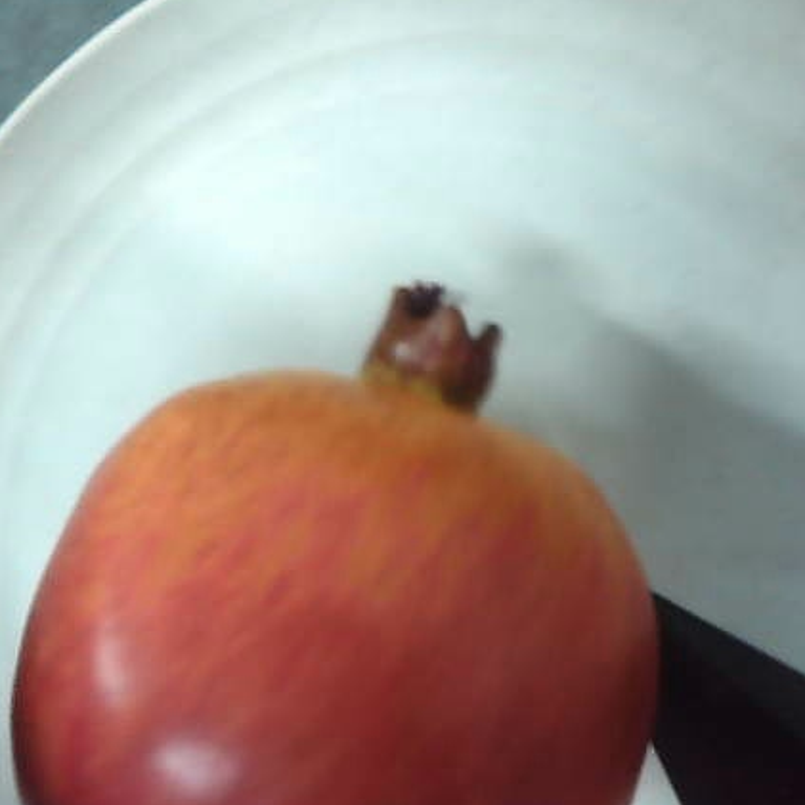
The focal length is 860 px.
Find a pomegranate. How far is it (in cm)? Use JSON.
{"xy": [341, 626], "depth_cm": 7.8}
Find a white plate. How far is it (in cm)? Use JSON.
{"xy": [639, 153], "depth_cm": 12.6}
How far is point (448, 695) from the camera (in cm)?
7.7
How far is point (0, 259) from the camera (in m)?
0.162
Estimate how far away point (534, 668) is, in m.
0.081
